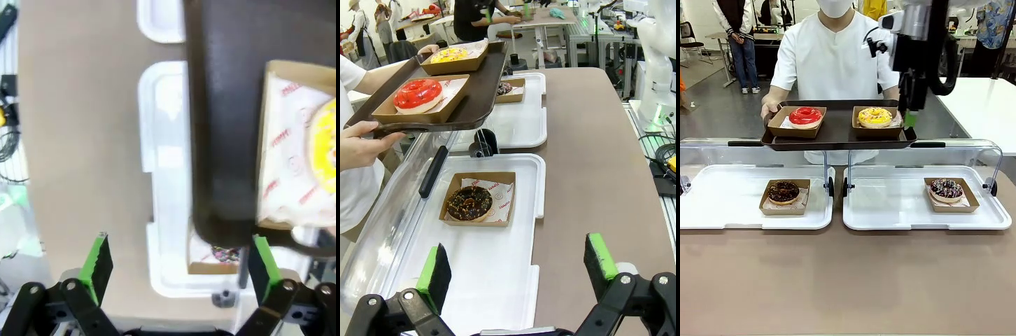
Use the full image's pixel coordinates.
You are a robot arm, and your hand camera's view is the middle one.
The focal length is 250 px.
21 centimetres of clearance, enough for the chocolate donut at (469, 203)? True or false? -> True
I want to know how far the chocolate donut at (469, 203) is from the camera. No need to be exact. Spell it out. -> Fifty-one centimetres
